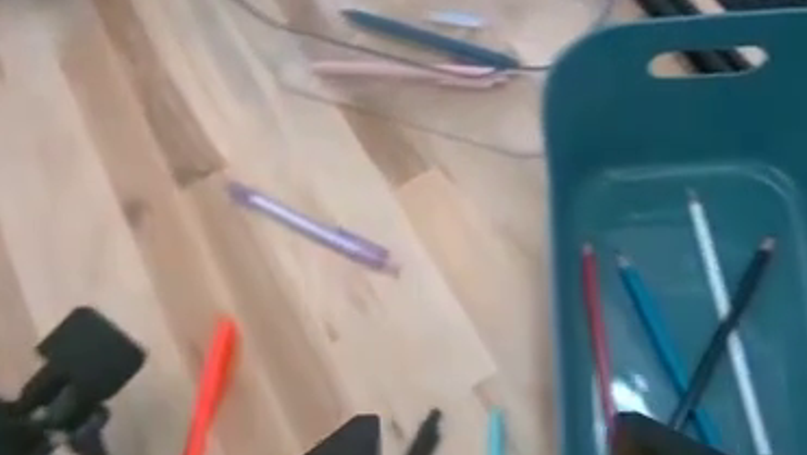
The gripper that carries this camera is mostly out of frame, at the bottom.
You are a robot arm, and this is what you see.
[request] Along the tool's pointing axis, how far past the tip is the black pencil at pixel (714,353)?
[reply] about 285 millimetres
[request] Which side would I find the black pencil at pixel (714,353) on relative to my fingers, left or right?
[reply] right
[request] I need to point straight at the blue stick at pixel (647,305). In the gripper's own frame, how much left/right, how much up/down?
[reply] right: 123 millimetres, down: 89 millimetres
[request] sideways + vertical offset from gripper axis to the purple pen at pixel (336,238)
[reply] left: 73 millimetres, down: 62 millimetres
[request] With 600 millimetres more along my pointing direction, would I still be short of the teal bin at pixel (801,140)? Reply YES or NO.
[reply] NO
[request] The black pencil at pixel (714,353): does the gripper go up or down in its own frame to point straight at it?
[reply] down
